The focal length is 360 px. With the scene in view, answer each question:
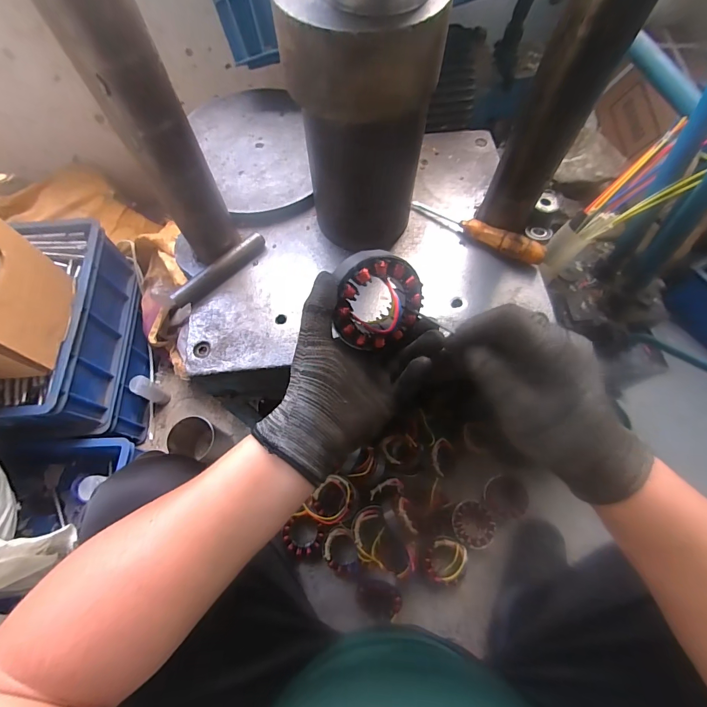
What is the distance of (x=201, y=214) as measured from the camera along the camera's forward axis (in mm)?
427

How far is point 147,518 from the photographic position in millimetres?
269

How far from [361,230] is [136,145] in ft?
0.832

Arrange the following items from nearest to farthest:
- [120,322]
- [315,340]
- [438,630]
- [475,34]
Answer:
[315,340] → [475,34] → [438,630] → [120,322]

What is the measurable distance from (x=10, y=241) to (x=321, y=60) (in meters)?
0.538

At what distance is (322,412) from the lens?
11.07 inches

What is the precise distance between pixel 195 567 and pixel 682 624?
0.339 m

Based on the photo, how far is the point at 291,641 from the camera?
1.235 feet

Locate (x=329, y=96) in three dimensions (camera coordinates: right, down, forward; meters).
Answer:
(-0.021, -0.216, 0.303)

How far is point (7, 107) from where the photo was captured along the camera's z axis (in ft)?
2.688

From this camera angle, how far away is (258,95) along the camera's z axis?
578mm

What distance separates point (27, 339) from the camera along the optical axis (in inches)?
21.54

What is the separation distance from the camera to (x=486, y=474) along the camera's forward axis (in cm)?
77.6

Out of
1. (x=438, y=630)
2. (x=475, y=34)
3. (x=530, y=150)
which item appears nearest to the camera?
(x=530, y=150)

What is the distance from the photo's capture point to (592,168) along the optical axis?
58.7 centimetres

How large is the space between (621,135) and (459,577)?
98.8 cm

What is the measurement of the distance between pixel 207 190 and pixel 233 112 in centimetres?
25.1

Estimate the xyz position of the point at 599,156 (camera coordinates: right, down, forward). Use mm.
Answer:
(417, -333, 610)

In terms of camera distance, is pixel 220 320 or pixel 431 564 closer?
pixel 220 320

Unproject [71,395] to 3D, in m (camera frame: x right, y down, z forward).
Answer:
(-0.481, 0.071, 0.615)

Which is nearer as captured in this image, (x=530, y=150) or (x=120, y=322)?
(x=530, y=150)

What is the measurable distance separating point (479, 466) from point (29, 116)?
52.07 inches

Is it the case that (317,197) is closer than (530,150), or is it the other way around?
(530,150)
